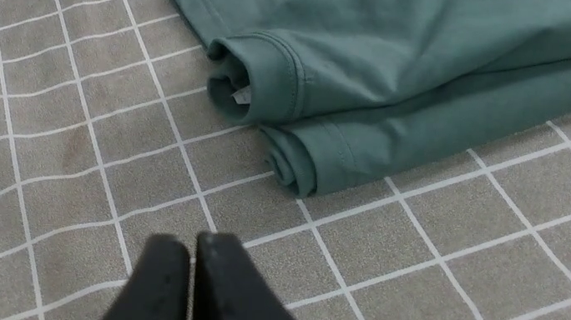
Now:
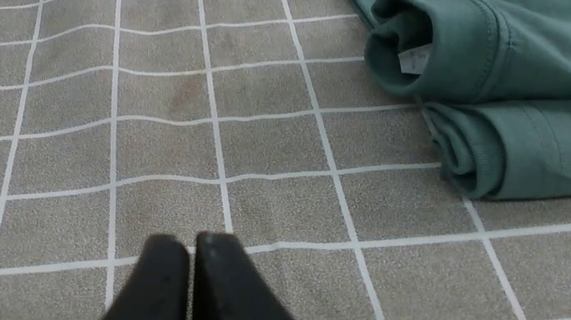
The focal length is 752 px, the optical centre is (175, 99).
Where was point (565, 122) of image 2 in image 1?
[355, 131]
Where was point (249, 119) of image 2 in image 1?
[128, 160]
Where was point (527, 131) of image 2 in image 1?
[327, 143]
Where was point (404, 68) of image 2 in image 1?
[238, 100]
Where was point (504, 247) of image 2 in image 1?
[327, 231]
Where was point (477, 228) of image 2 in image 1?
[307, 220]
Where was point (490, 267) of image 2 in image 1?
[318, 249]
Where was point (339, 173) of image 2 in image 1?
[203, 195]
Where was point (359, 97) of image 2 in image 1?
[211, 123]
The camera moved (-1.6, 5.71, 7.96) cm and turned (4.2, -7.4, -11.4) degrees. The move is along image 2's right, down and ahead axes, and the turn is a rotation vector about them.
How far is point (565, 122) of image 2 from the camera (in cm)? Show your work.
Match in image 1: (355, 131)
Lens distortion: small
With the camera's turn undone = (355, 131) rotated by (-4.2, 7.4, 11.4) degrees = (447, 235)
Shift in x = 447 − 565 = -118 px
Pixels from centre = 447 − 175 = 272 px
Depth = (focal length × move right − pixels from centre × move ahead) / shift = (752 × (-1.6) − 272 × 7.96) / (-118) = (-1203.2 − 2165.12) / (-118) = -3368.32 / (-118) = 28.5 cm
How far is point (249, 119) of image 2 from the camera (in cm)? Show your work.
Match in image 1: (128, 160)
Lens distortion: small
With the camera's turn undone = (128, 160) rotated by (-4.2, 7.4, 11.4) degrees = (208, 215)
Shift in y = 215 − 119 = 96 px
Pixels from centre = 215 − 99 = 116 px
Depth = (focal length × move down − pixels from centre × move ahead) / shift = (752 × 5.71 − 116 × 7.96) / 96 = (4293.92 − 923.36) / 96 = 3370.56 / 96 = 35.1 cm
